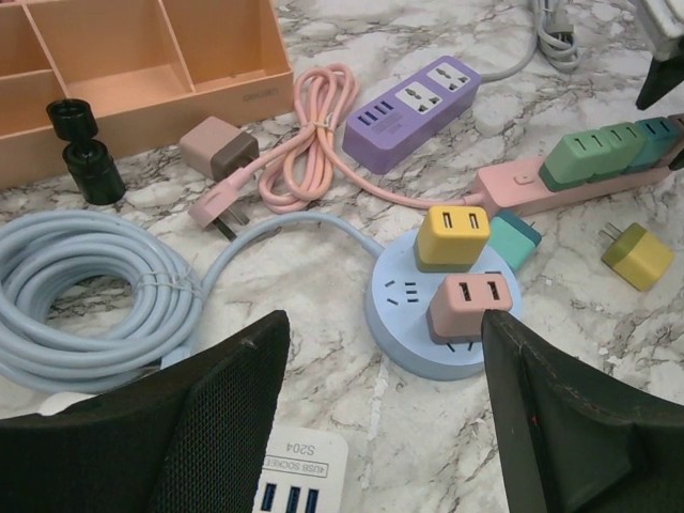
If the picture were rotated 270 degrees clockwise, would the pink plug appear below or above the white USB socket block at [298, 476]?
above
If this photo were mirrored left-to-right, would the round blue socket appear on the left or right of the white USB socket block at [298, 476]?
left
